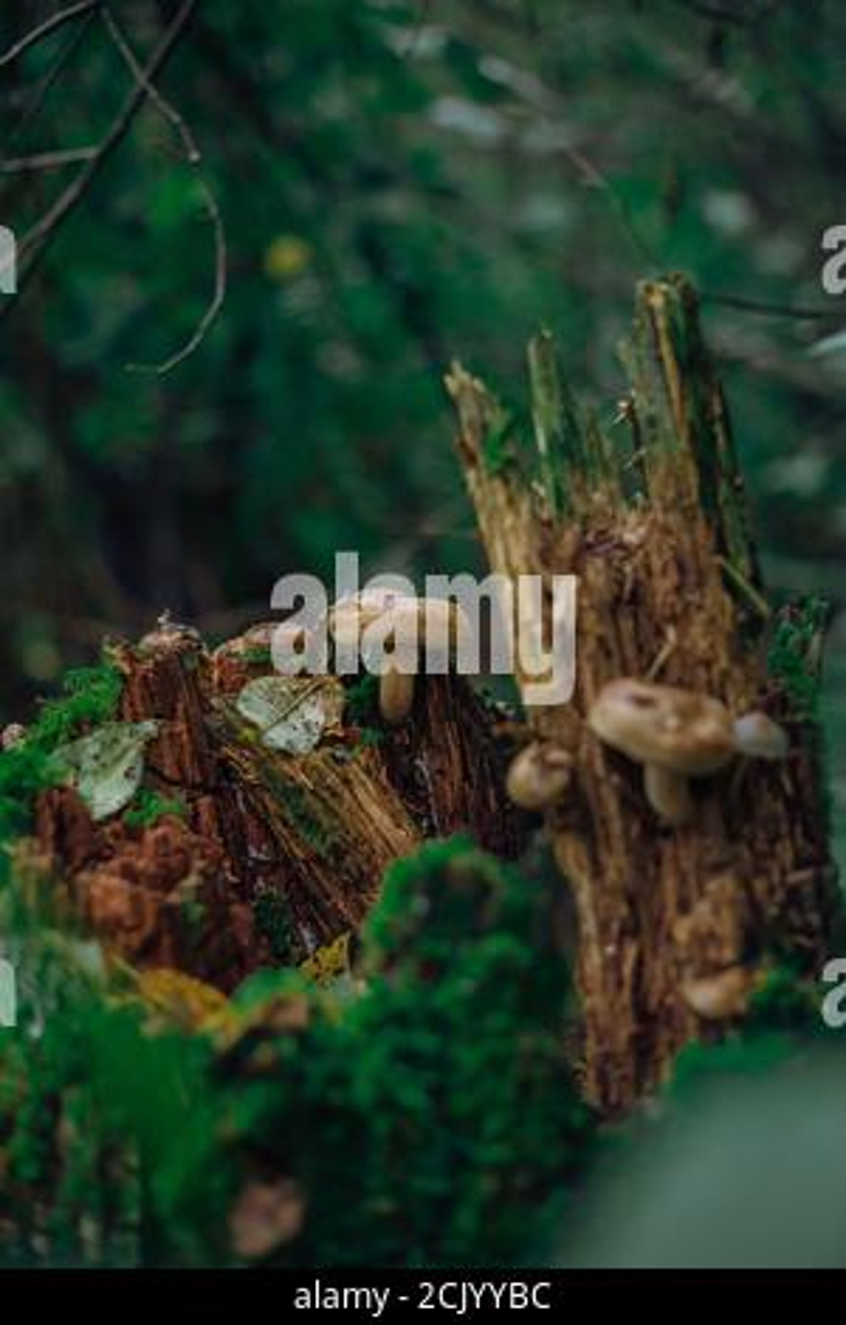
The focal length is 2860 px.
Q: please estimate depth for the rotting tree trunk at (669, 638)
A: It's about 1071 mm away.
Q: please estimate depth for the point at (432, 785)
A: It's about 1251 mm away.
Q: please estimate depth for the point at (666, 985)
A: It's about 1054 mm away.
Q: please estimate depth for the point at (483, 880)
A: It's about 1021 mm away.
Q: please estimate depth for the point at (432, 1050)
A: It's about 1004 mm away.
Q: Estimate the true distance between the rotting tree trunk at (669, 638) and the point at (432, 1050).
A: Approximately 183 mm.
